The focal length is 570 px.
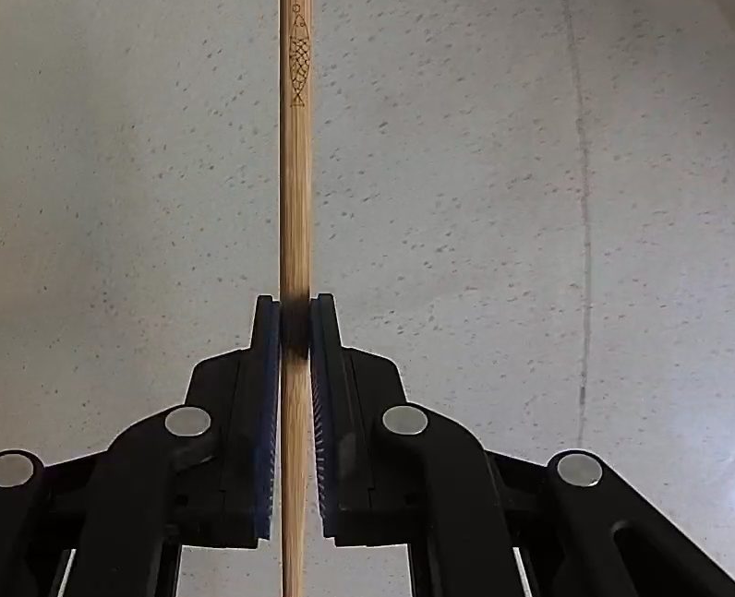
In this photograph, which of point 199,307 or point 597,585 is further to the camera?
point 199,307

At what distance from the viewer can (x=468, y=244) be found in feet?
0.623

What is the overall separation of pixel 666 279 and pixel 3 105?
26.9 centimetres

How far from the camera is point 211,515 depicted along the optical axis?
7.0 cm

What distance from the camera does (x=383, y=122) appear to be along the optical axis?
0.184 meters

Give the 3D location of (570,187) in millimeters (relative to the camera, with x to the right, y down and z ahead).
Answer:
(71, -35, 185)

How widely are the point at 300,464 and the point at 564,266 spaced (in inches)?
4.40

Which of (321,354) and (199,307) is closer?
(321,354)

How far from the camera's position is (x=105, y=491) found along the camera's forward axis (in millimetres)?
66

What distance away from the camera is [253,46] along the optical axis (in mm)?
181

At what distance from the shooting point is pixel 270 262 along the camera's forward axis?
0.194 metres

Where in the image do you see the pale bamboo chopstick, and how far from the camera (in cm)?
(295, 184), 11.2 cm

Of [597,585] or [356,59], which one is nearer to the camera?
[597,585]

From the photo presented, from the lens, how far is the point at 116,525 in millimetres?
61

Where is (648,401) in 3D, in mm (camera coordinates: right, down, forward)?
(108, 44, 198)

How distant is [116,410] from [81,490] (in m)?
0.147

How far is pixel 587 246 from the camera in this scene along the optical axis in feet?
0.619

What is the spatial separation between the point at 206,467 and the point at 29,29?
0.203 metres
